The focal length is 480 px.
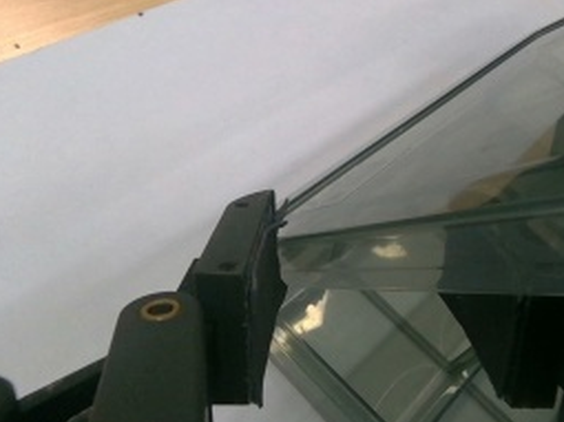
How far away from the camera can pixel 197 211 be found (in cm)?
20.3

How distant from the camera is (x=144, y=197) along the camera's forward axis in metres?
0.20

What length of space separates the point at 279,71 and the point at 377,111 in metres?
0.06

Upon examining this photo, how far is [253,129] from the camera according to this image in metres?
0.23

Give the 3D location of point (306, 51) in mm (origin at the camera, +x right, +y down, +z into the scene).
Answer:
(14, -90, 273)

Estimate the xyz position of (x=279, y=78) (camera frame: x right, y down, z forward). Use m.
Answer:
(-0.001, -0.070, 0.258)

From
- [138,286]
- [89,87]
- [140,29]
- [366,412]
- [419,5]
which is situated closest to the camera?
[366,412]

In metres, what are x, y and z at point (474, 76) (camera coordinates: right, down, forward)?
(0.113, -0.079, 0.277)

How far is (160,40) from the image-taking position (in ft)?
0.86

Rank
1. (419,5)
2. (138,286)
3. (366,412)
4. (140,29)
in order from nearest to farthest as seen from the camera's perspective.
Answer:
(366,412), (138,286), (140,29), (419,5)

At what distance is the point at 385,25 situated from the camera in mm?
299

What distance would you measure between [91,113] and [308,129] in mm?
101

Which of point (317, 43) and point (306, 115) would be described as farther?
point (317, 43)

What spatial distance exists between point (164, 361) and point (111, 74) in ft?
0.70

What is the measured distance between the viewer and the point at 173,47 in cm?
26.2

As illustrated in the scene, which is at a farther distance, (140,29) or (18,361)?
(140,29)

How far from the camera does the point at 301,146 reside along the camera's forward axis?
231 mm

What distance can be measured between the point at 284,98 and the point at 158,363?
0.20 meters

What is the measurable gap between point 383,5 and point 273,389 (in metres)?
0.26

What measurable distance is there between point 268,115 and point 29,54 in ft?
0.40

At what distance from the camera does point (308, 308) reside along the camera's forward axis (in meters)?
0.18

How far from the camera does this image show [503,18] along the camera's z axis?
0.32 meters
